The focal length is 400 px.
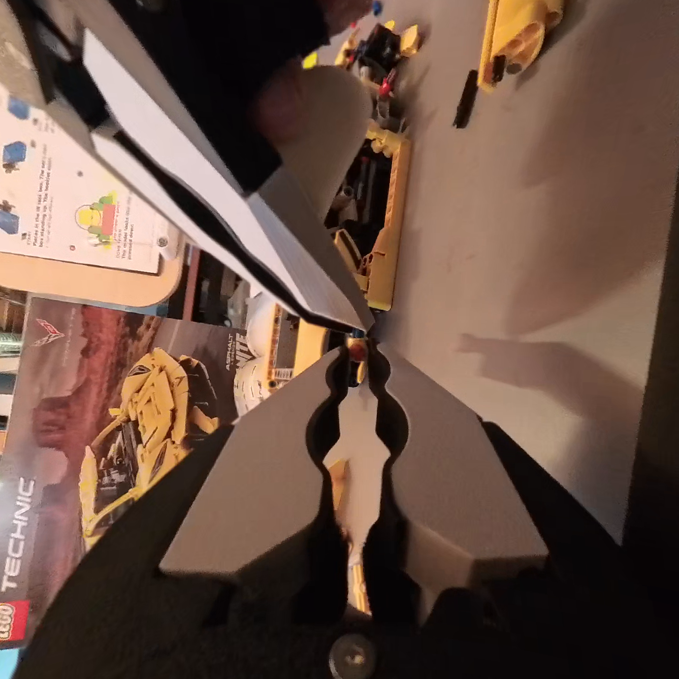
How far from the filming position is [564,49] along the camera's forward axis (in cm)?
15.1

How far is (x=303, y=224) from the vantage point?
0.114 m

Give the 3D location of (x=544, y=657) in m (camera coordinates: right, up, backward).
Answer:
(0.026, -0.040, -0.044)

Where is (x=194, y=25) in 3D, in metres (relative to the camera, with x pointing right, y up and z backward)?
(-0.029, 0.064, -0.092)

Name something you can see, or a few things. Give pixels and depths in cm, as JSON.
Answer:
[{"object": "instruction board", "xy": [45, 198], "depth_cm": 50.9}, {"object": "black pin", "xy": [464, 98], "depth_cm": 19.6}, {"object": "red axle", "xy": [358, 352], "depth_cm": 14.1}]

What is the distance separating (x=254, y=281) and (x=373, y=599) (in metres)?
0.145

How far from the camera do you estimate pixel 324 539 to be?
2.69 inches

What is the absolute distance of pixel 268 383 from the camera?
0.296 meters

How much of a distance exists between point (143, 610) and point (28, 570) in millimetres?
524

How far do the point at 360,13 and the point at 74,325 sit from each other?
492 millimetres

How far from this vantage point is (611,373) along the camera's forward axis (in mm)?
109

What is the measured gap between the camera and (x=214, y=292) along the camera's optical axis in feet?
5.991

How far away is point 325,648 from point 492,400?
0.397ft

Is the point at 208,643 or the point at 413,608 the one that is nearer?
the point at 208,643

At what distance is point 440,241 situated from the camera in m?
0.202

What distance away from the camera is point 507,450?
0.273ft
